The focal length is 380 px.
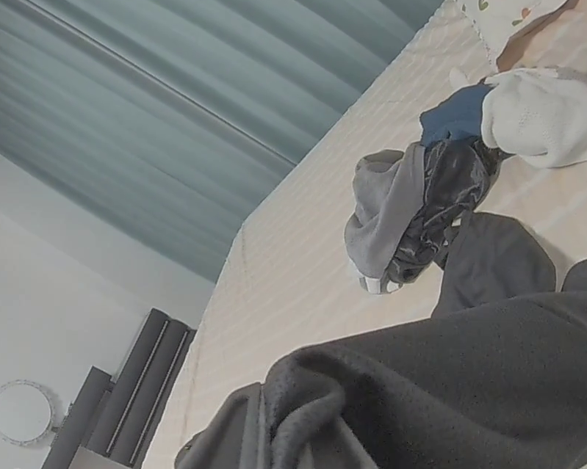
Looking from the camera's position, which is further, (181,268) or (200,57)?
(181,268)

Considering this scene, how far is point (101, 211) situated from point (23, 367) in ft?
4.759

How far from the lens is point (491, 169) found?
21.80 inches

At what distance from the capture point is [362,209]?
64.9cm

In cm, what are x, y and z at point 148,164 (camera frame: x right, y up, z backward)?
(-97.8, 46.0, -243.3)

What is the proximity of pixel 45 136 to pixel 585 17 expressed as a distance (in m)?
3.083

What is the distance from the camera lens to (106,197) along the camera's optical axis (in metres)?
2.828

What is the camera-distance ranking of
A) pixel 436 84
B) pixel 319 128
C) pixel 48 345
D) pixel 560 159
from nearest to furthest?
1. pixel 560 159
2. pixel 436 84
3. pixel 319 128
4. pixel 48 345

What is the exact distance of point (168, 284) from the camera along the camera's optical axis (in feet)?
10.379

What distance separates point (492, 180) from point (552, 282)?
0.743ft

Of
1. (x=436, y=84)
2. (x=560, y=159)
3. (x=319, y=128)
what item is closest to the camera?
(x=560, y=159)

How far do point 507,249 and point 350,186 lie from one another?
0.653 meters

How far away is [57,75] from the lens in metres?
1.995

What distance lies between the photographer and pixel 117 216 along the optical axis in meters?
2.990

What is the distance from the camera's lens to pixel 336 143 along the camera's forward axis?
54.63 inches

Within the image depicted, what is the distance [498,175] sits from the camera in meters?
0.550

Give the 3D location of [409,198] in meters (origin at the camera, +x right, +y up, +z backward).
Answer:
(0.188, 0.056, -0.605)

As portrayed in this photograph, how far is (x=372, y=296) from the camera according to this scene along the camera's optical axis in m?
0.699

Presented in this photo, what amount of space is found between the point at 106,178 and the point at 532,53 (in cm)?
278.3

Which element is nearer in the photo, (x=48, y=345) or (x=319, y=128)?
(x=319, y=128)

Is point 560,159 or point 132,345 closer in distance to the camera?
point 560,159

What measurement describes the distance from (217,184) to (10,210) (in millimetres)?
1832

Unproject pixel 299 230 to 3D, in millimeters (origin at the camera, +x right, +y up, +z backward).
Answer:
(20, 13, -1256)
